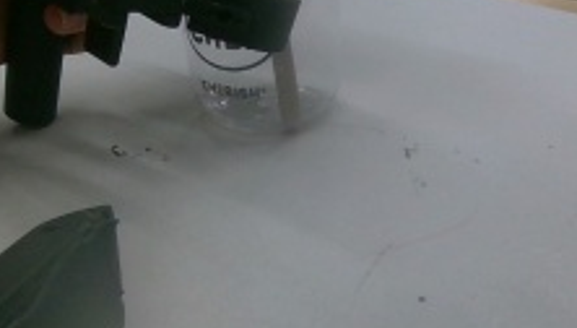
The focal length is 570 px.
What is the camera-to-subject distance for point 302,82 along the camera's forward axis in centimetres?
25.0

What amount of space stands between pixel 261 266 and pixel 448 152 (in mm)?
105

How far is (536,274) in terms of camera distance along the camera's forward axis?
18.4cm

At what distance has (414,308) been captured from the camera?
174 millimetres

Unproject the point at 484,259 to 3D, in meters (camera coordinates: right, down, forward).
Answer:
(0.068, 0.033, 0.191)

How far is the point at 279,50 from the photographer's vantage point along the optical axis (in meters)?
0.223

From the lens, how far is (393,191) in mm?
226

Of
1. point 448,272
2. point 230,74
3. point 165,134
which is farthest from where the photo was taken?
point 165,134

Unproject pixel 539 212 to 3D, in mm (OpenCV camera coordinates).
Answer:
(96, 18, 211)

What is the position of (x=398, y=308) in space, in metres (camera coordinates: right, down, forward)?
(0.035, 0.045, 0.174)

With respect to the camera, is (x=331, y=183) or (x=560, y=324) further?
(x=331, y=183)

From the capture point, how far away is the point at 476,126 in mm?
268

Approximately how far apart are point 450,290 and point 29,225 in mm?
157

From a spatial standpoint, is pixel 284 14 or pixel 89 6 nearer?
pixel 89 6

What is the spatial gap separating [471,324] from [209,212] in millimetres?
105

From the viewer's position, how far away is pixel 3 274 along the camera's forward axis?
0.070m

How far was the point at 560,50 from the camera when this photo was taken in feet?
1.107

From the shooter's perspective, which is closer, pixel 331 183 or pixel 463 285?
pixel 463 285

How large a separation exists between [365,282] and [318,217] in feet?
0.125

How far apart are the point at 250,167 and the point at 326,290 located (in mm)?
79

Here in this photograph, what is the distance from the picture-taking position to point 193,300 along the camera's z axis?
181mm

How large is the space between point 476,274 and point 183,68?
0.216m

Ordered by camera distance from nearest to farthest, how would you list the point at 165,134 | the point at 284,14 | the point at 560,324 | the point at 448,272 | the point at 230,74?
the point at 560,324 → the point at 448,272 → the point at 284,14 → the point at 230,74 → the point at 165,134
